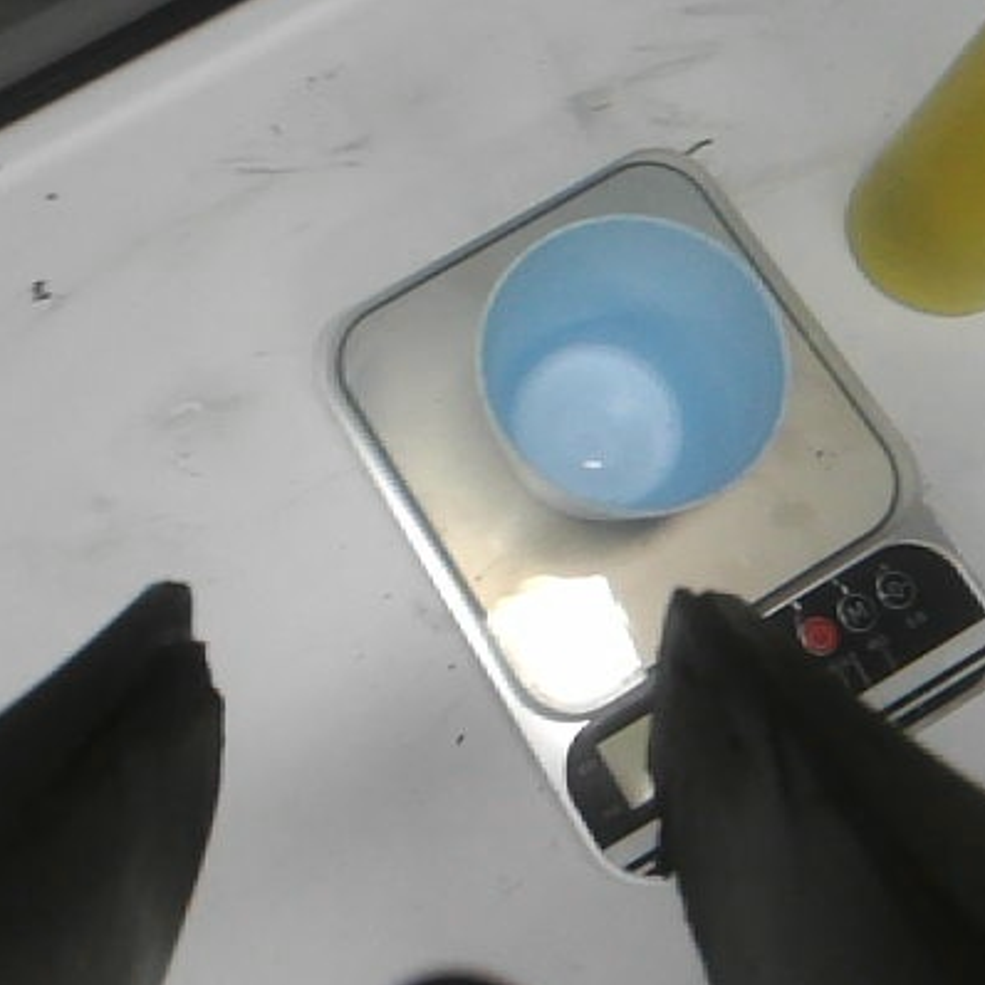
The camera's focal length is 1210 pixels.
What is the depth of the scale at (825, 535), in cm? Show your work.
Physical size ≈ 14.3 cm
Opposite edges: (458, 619), (862, 389)
Size in pixels = √((862 − 458)² + (619 − 389)²) = 465 px
Depth = focal length × physical size / size in pixels = 1210 × 14.3 / 465 = 37.2 cm
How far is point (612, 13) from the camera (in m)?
0.450
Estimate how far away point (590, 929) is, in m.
0.371
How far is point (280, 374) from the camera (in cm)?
41.6
